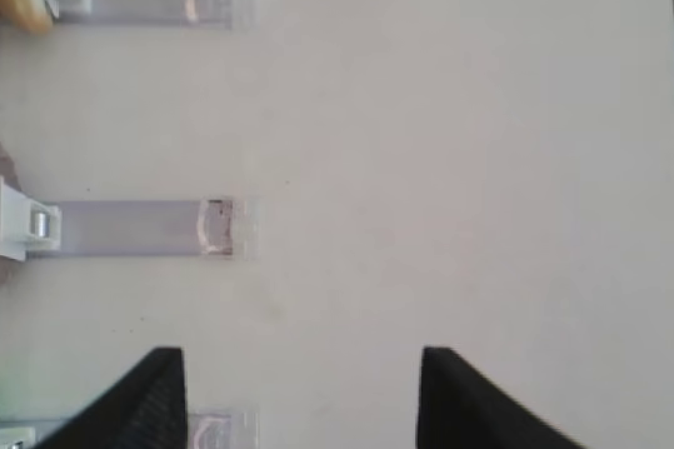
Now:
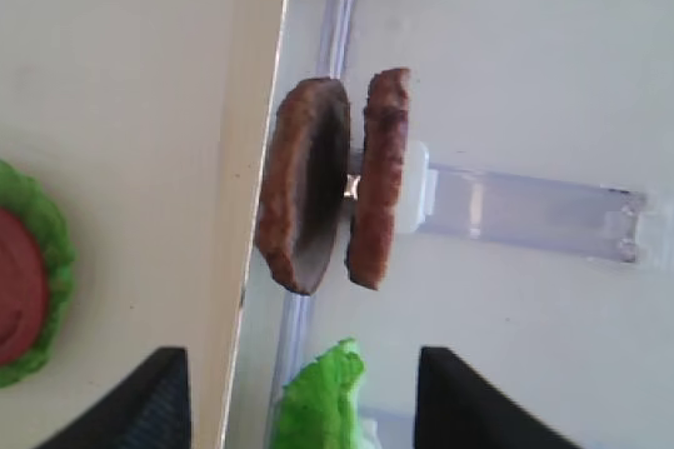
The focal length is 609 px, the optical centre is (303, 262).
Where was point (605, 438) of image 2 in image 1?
[235, 402]
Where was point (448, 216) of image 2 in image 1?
[79, 241]
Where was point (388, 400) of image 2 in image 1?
[46, 406]
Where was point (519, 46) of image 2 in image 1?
[119, 103]
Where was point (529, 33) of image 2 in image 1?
[125, 92]
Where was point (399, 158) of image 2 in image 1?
out of view
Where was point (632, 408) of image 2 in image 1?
[252, 373]
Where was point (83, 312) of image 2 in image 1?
out of view
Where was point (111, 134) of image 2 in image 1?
out of view
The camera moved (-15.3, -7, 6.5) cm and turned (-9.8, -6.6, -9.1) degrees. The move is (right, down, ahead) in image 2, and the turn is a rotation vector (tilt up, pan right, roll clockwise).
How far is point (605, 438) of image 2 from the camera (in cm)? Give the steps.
Same point in image 1: (235, 402)
Lens distortion: small
With the camera's turn undone = (235, 402) rotated by (9.8, 6.6, 9.1) degrees = (294, 289)
Disparity in x = 294 - 605 = -311 px
Pixels from centre = 294 - 303 = -9 px
Depth = (focal length · move right - pixels from centre · move ahead) / disparity = (609 · (-15.3) - (-9) · 6.5) / (-311) = (-9317.7 - (-58.5)) / (-311) = -9259.2 / (-311) = 29.8 cm
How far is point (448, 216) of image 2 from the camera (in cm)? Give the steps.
Same point in image 1: (79, 241)
Lens distortion: small
With the camera's turn undone = (79, 241) rotated by (9.8, 6.6, 9.1) degrees = (165, 108)
Disparity in x = 165 - 448 = -283 px
Pixels from centre = 165 - 303 = -138 px
Depth = (focal length · move right - pixels from centre · move ahead) / disparity = (609 · (-15.3) - (-138) · 6.5) / (-283) = (-9317.7 - (-897)) / (-283) = -8420.7 / (-283) = 29.8 cm
